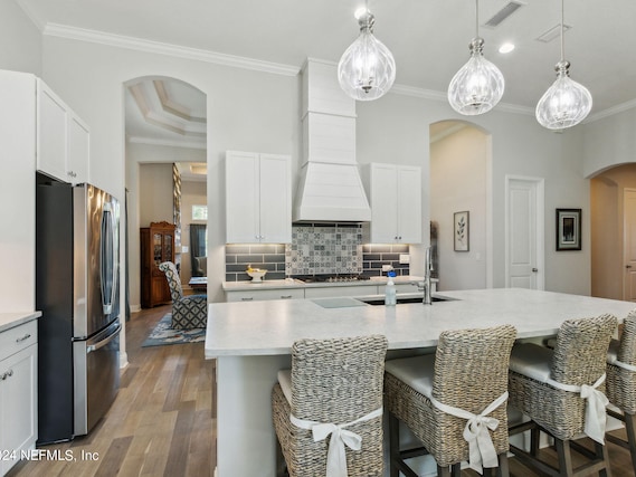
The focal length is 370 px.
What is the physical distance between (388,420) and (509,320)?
2.77ft

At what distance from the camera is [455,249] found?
6.24 m

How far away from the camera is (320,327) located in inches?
69.4

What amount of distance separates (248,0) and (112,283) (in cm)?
261

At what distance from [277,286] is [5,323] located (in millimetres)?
2151

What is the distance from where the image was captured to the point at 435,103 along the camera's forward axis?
5.05 m

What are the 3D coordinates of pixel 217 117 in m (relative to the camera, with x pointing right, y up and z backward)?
(-1.13, 1.37, -4.20)

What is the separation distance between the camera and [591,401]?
1636mm

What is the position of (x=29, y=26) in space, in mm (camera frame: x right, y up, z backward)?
(-2586, 1908, -3406)

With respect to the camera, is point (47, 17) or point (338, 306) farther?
point (47, 17)

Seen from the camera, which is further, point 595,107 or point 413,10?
point 595,107

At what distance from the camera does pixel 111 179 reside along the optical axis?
12.6 ft

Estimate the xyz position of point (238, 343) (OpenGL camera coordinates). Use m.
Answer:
(-0.32, -0.43, -1.50)

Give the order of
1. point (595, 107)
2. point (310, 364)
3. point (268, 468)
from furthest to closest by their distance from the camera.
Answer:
point (595, 107) > point (268, 468) > point (310, 364)

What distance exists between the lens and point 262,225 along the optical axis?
402 centimetres

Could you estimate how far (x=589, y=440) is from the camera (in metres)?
2.33

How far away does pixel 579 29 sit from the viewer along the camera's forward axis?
346 centimetres

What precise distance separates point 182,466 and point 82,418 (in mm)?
832

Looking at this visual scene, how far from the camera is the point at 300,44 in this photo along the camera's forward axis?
3.89 meters

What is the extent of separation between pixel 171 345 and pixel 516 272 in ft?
16.6

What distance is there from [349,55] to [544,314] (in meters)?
1.91

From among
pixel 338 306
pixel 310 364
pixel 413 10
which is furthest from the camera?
pixel 413 10

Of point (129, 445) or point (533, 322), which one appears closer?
point (533, 322)
